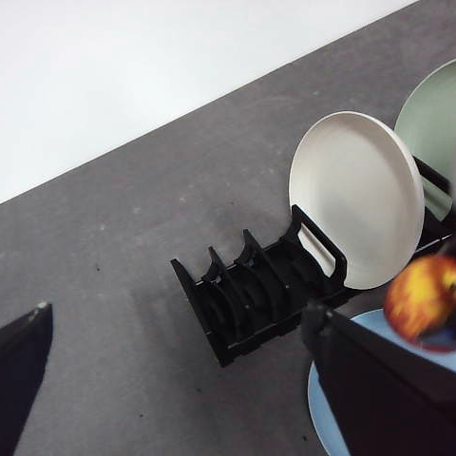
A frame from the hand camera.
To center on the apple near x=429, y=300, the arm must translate right.
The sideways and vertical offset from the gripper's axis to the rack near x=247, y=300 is 85 millimeters right and 199 millimeters down.
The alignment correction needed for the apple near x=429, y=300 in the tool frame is 154 millimeters right and 63 millimeters down.
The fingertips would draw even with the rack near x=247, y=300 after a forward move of 355 millimeters.
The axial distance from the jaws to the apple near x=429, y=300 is 120 millimeters.
